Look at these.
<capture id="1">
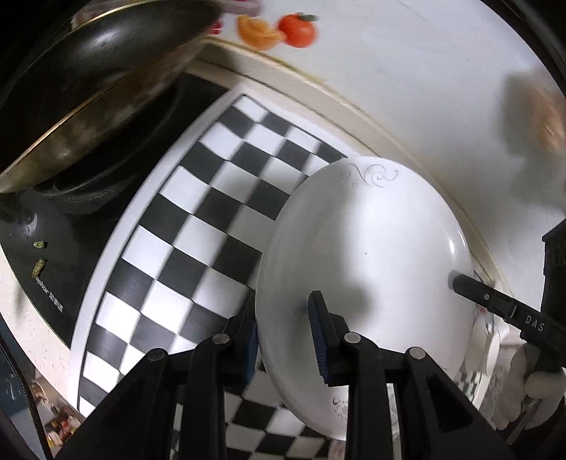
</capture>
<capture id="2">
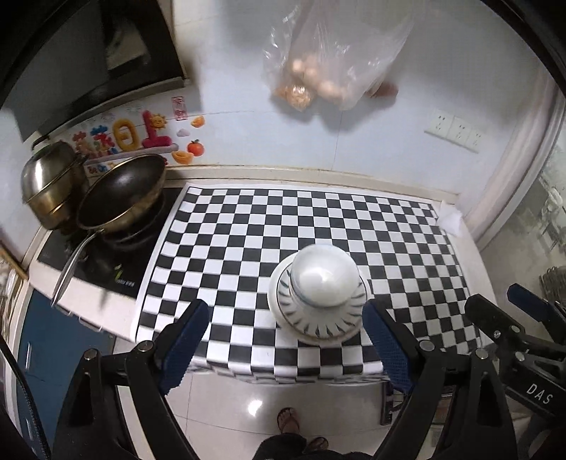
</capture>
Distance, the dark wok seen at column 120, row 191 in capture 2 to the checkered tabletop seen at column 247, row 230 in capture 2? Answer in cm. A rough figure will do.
46
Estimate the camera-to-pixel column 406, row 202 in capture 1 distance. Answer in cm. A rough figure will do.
16
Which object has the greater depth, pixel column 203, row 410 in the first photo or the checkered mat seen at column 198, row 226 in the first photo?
checkered mat seen at column 198, row 226 in the first photo
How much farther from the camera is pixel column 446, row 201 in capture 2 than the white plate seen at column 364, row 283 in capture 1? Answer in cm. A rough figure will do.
51
